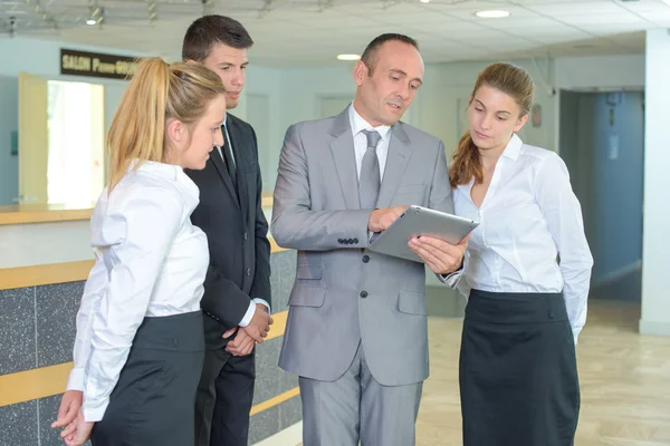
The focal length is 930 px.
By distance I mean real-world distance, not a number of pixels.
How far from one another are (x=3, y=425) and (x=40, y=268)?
57 centimetres

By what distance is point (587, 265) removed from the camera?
321cm

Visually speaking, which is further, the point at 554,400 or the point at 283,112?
the point at 283,112

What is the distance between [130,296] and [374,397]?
0.96m

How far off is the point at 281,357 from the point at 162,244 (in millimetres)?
888

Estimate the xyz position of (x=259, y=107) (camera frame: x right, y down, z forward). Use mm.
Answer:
(-1119, -1715, 13812)

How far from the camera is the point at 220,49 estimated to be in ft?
9.67

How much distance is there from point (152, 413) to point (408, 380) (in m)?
0.89

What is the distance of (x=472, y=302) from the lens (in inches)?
127

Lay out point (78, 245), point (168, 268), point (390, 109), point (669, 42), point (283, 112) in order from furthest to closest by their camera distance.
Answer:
1. point (283, 112)
2. point (669, 42)
3. point (78, 245)
4. point (390, 109)
5. point (168, 268)

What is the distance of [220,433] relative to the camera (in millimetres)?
3098

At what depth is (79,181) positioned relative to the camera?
1198 cm

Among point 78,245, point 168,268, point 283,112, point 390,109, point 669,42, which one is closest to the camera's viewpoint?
point 168,268

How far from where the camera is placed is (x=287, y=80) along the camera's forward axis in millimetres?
14133

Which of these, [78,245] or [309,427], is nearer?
[309,427]

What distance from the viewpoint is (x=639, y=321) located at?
9969 mm

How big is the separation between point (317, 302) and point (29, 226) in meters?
1.22

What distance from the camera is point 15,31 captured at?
9141 millimetres

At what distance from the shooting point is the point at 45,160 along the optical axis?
32.5ft

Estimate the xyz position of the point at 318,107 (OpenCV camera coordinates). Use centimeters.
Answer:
(-24, -174, 1399)

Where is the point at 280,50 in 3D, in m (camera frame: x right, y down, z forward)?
(-0.66, -2.10, 11.34)

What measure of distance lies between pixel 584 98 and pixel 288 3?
22.5 ft

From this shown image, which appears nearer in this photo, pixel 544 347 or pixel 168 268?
pixel 168 268
